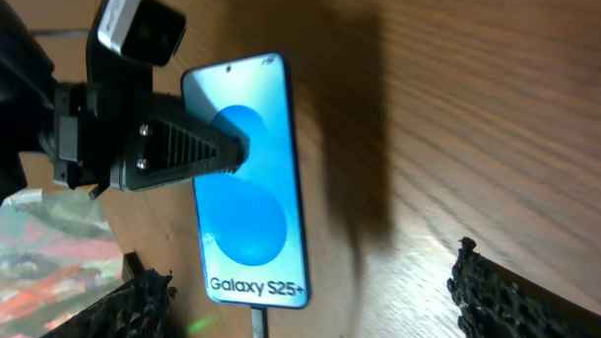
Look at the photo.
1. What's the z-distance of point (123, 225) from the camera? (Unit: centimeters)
approx. 64.8 centimeters
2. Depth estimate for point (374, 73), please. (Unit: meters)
approx. 0.216 meters
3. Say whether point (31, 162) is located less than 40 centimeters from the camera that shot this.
no
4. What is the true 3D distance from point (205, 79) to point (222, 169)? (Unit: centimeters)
approx. 5.6 centimeters
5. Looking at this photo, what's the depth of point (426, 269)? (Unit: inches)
approx. 7.9 inches
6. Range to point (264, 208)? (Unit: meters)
approx. 0.194 meters
